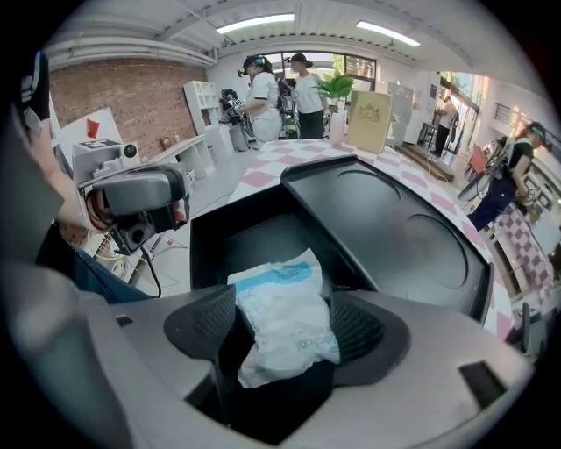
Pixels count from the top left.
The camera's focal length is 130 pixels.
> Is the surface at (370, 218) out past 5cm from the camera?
Yes.
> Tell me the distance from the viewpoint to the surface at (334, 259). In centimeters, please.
11.1cm.
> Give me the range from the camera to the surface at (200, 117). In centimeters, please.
221.6cm.
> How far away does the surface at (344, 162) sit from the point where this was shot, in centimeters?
18.6cm.
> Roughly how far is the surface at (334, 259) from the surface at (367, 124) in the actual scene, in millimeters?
542mm.
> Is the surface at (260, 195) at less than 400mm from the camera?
Yes.
